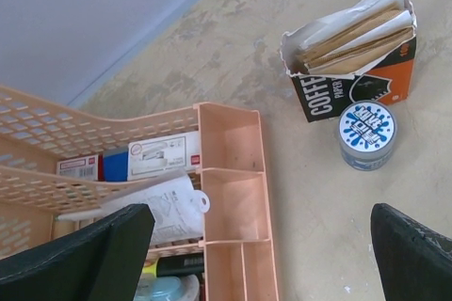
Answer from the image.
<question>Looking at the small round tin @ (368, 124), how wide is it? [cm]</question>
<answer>6.0 centimetres</answer>
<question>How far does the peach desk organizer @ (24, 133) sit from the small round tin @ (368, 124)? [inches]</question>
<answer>16.3 inches</answer>
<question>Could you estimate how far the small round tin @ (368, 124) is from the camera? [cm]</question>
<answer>40.4 centimetres</answer>
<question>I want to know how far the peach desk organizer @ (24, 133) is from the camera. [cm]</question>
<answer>44.8 centimetres</answer>
